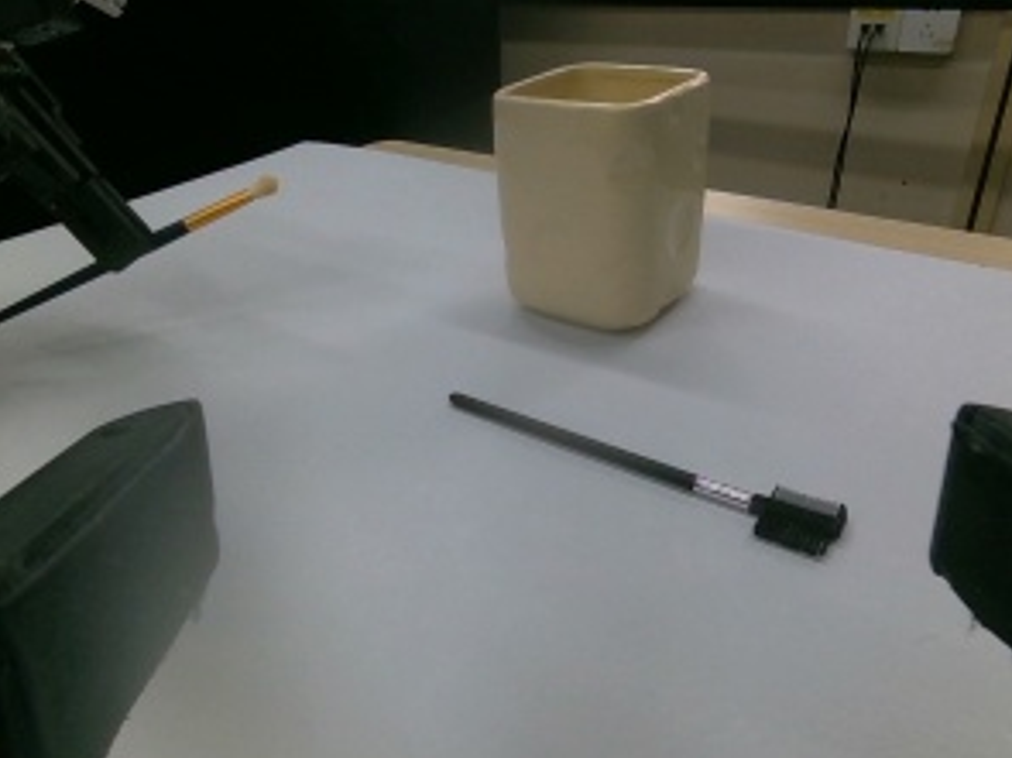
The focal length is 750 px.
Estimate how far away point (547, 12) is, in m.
1.659
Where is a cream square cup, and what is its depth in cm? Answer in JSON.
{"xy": [602, 125], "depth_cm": 30.6}
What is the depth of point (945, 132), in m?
1.317
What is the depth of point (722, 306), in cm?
38.2
